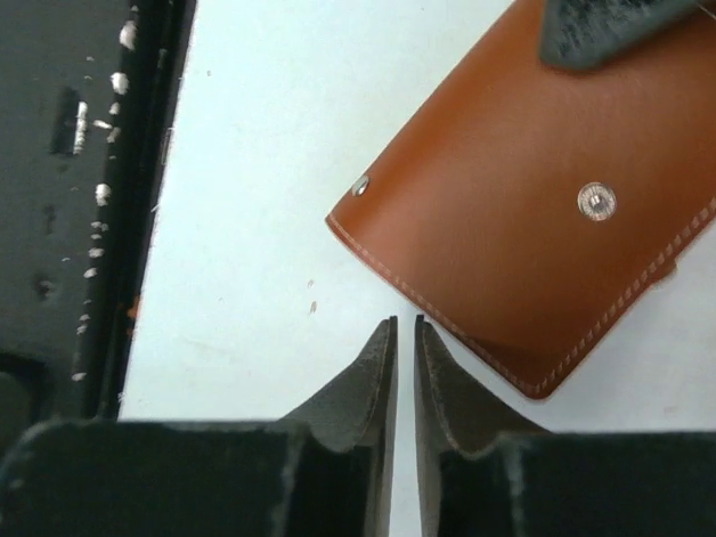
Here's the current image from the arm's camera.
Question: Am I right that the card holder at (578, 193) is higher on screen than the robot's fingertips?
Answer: Yes

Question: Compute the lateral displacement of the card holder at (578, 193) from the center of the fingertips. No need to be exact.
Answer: Right: 2 in

